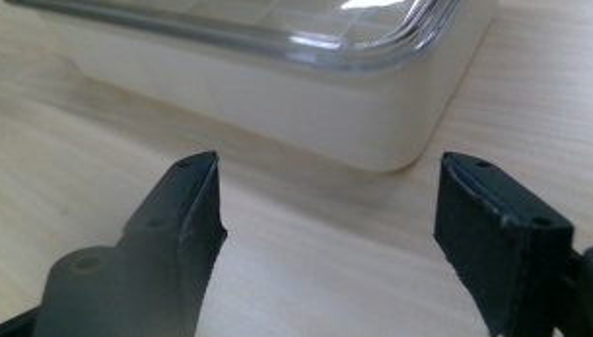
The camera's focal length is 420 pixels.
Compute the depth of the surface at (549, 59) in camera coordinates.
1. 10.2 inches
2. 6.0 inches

1. 10.2 inches

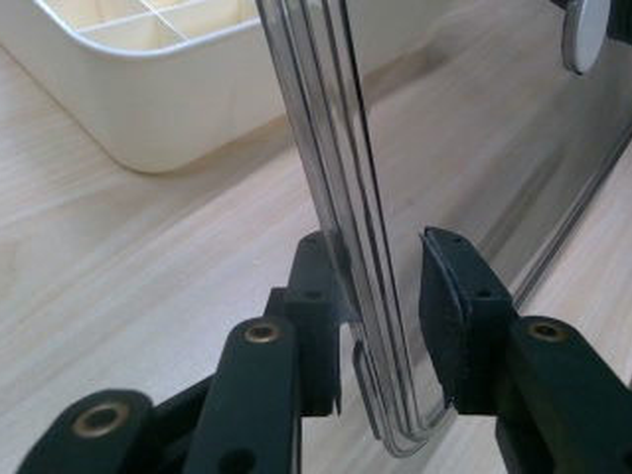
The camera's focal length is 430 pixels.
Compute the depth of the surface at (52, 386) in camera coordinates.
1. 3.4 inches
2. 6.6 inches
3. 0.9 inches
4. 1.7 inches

2. 6.6 inches

